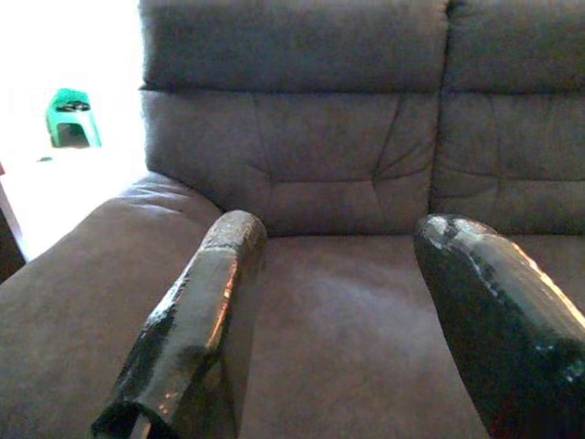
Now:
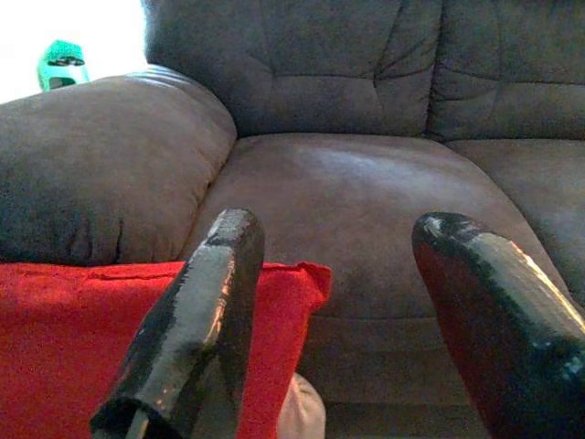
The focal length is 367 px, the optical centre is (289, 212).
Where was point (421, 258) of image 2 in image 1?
on the gripper
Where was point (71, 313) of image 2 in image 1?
out of view
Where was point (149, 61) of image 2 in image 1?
[149, 169]
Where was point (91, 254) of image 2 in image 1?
out of view
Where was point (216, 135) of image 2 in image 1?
hidden
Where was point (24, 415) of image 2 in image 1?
out of view
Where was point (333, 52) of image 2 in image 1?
[331, 158]
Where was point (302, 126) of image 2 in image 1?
[301, 230]
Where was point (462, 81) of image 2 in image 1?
[462, 179]
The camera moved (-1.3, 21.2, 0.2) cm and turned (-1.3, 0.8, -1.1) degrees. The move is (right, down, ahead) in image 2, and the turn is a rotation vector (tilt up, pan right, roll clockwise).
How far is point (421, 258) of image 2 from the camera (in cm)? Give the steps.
Same point in image 1: it moves with the camera, so can't triangulate
Depth by eye: about 9.7 cm
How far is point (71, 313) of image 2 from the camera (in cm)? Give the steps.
Same point in image 1: out of view, so can't triangulate
Depth by eye: about 30.4 cm
